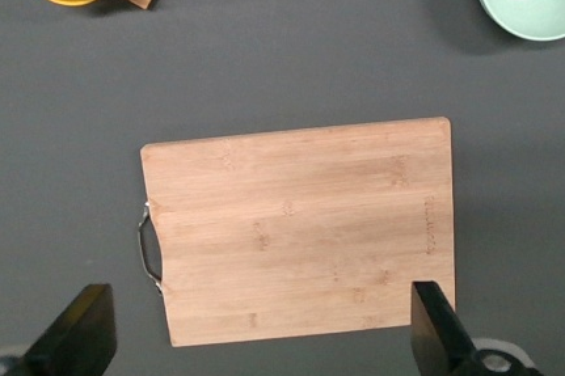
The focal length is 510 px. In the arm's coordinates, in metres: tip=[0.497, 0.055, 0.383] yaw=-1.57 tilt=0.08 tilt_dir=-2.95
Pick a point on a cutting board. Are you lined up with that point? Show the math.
Cutting board: at (302, 232)
Where the gripper would land: (281, 122)
Error right in the image: about 0.019 m
Error up in the image: about -0.121 m
Image right, in the arm's axes = (cos(yaw), sin(yaw)) = (cos(-1.57), sin(-1.57)) = (0.001, -1.000)
Image up, in the arm's axes = (-sin(yaw), cos(yaw)) = (1.000, 0.001)
Move = error right * image right + error up * image up = 0.019 * (0.001, -1.000) + (-0.121) * (1.000, 0.001) = (-0.121, -0.019) m
Target = tip + move = (0.497, 0.055) + (-0.121, -0.019) = (0.376, 0.036) m
Length of the move = sqrt((-0.121)^2 + (-0.019)^2) = 0.122 m
Lined up (within 0.02 m)? 0.122 >= 0.02, so no
